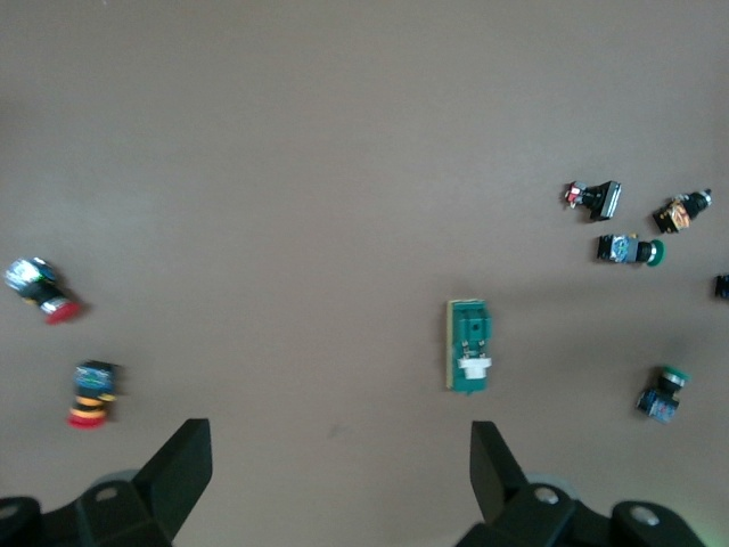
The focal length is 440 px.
The photo places the spot at pixel column 320, row 30 at a depth of 550 mm.
The distance of the spot at pixel column 424, row 411 from the spot at pixel column 165, row 71 is about 547 mm.
Of the spot at pixel column 568, row 295 and the spot at pixel column 26, row 201, the one farther from the camera is the spot at pixel column 568, row 295.
The spot at pixel column 424, row 411 has a depth from the camera of 608 mm.
